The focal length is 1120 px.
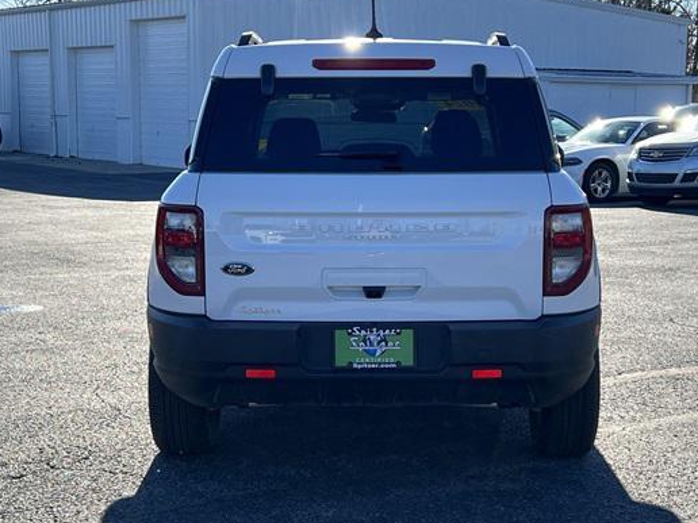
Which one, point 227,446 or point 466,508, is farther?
point 227,446

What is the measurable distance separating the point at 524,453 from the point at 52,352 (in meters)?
3.62

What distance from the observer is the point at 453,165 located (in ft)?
15.3

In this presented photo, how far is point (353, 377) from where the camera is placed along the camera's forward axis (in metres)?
4.55

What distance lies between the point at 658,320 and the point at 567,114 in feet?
66.7

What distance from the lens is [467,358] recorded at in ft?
14.8

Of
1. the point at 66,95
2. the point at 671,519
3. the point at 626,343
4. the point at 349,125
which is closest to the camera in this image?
the point at 671,519

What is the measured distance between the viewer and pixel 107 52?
3082cm

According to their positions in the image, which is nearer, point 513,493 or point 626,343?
point 513,493

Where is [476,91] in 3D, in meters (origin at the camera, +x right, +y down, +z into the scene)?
(0.56, -0.74, 4.87)

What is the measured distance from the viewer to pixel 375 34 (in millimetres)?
5644

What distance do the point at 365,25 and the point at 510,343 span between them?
79.9 feet

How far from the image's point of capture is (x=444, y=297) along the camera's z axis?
452 centimetres

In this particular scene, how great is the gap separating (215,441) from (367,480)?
2.91 ft

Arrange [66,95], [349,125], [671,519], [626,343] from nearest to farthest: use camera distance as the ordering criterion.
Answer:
1. [671,519]
2. [349,125]
3. [626,343]
4. [66,95]

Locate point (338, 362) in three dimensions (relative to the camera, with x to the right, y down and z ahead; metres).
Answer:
(-0.04, 0.41, 4.54)

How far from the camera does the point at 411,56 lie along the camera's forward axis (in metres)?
4.88

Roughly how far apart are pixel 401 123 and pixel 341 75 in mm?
424

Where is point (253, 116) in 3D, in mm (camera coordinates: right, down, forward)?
(-407, -619, 4793)

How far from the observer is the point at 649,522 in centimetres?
443

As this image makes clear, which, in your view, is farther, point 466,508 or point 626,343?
point 626,343

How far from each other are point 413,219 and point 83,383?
9.84ft

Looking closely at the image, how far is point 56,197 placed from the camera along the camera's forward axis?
20760 mm
